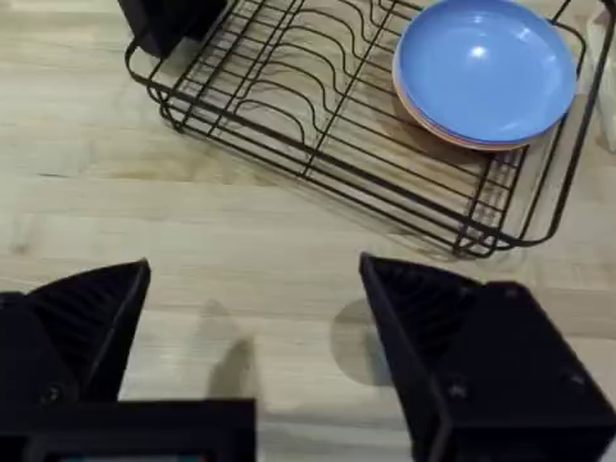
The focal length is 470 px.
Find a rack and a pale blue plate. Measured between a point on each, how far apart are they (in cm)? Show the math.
Rack: pixel (345, 116), depth ≈ 51.7 cm
Pale blue plate: pixel (488, 67), depth ≈ 49.9 cm
Offset across the image ≈ 15.5 cm
Depth offset = 51.7 − 49.9 = 1.8 cm
Total distance = √(offset across the image² + depth offset²) = √(15.5² + 1.8²) = 15.6 cm
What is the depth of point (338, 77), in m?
0.537
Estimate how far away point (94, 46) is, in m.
0.563
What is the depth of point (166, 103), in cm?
51.3
